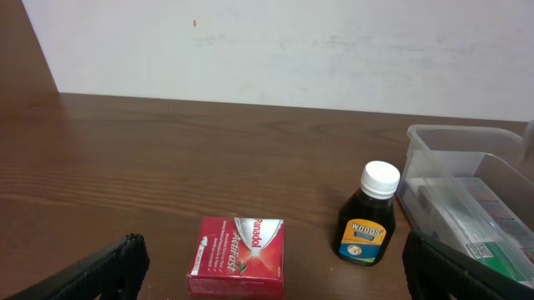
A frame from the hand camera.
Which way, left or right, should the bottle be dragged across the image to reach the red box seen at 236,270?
left
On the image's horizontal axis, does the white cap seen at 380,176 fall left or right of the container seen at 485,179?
left
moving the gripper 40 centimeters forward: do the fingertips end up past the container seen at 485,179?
yes
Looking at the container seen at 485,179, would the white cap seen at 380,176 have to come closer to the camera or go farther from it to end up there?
farther
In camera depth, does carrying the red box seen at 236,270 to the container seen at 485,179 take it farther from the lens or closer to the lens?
farther
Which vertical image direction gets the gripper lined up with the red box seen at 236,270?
down
